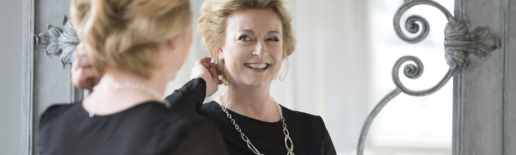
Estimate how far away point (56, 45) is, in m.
4.124
